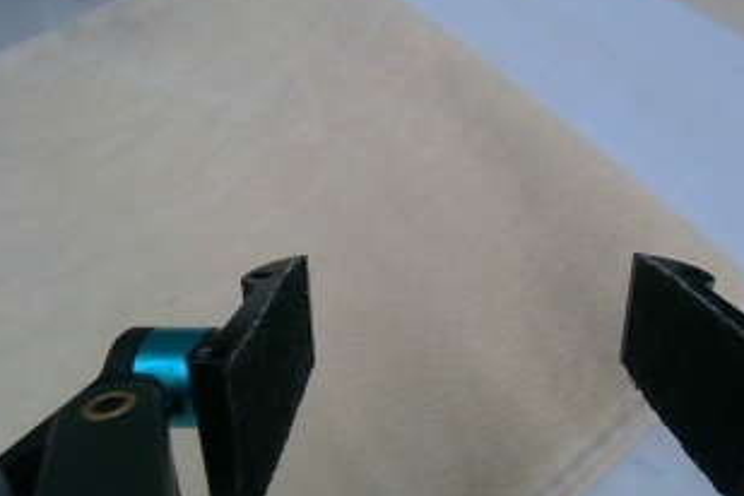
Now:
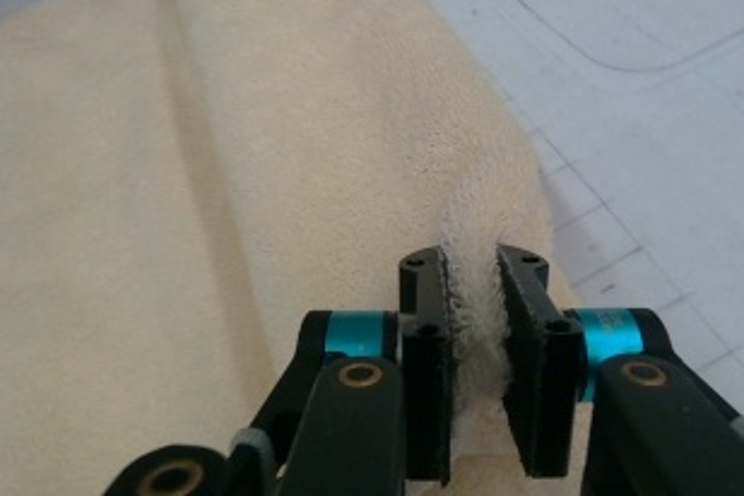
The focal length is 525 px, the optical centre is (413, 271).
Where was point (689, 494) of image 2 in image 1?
on the gripper
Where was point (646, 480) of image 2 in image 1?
on the gripper
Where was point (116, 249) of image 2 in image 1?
out of view
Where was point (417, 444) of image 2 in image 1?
on the gripper
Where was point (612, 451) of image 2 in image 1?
on the gripper
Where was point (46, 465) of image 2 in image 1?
out of view
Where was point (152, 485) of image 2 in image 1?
on the gripper
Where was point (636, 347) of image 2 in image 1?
on the gripper
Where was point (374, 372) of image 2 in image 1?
on the gripper
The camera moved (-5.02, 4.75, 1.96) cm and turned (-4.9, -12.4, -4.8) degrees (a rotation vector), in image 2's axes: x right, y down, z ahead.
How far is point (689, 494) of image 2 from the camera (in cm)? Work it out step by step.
In image 1: it moves with the camera, so can't triangulate
Depth ≈ 4.9 cm
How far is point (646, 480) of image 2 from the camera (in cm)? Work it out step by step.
In image 1: it moves with the camera, so can't triangulate
Depth ≈ 5.5 cm
